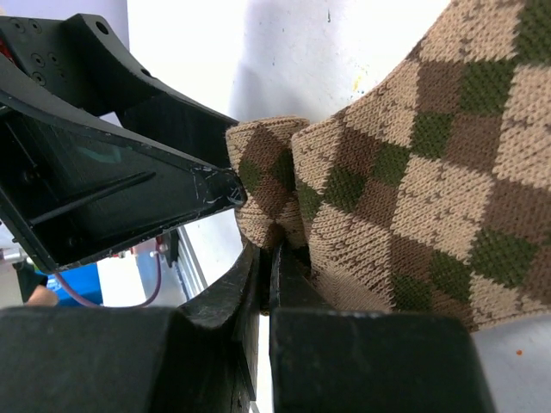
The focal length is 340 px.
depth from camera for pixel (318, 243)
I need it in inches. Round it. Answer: Approximately 4 in.
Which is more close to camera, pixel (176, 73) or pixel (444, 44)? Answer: Pixel (444, 44).
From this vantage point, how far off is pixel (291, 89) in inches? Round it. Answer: Approximately 6 in.
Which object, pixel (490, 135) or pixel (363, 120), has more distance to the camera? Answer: Pixel (363, 120).
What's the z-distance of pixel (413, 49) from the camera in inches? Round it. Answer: Approximately 4 in.
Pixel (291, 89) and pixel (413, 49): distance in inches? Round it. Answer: Approximately 3 in.
